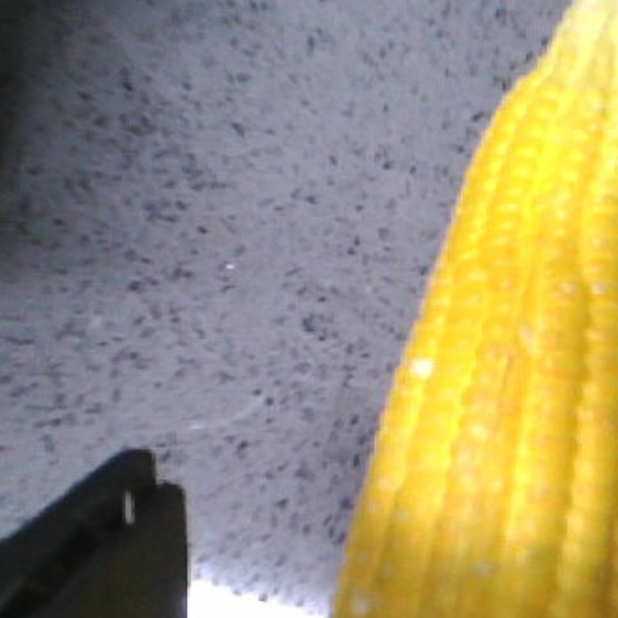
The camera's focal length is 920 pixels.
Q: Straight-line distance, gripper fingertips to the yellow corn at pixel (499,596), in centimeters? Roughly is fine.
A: My estimate: 2 cm.
